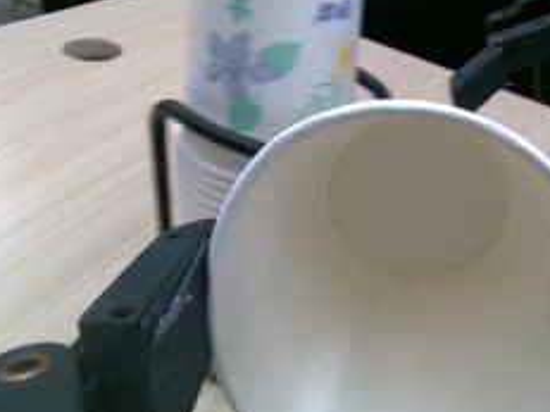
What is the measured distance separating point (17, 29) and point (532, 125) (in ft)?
1.656

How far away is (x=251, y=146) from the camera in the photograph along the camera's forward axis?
0.171 meters

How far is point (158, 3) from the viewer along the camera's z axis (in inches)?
23.94

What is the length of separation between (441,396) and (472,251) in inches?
1.79

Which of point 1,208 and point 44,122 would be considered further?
point 44,122

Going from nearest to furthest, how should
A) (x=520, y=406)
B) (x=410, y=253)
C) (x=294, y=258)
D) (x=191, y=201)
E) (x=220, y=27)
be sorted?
(x=520, y=406) → (x=294, y=258) → (x=410, y=253) → (x=220, y=27) → (x=191, y=201)

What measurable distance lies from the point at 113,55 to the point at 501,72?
1.185 feet

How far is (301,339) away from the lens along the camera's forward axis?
0.326 feet

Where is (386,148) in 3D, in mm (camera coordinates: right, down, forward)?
(26, -13, 117)

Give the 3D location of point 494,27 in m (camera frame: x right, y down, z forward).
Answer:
(0.120, -0.098, 0.272)

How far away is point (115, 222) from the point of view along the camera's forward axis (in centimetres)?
32.5

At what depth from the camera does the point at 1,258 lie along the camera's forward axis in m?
0.294

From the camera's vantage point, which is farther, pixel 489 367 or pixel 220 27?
pixel 220 27

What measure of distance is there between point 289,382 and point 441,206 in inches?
2.26

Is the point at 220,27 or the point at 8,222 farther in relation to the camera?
the point at 8,222

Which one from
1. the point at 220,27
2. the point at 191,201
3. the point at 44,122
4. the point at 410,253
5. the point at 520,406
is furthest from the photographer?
the point at 44,122

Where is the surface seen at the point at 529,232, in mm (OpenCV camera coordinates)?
(52, 5, 100)

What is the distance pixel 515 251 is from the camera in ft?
0.352

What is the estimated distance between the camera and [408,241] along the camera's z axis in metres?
0.131

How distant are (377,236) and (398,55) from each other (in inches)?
20.12

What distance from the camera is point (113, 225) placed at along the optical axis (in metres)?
0.322

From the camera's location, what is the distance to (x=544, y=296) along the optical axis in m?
0.089

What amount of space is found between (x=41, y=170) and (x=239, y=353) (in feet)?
1.005
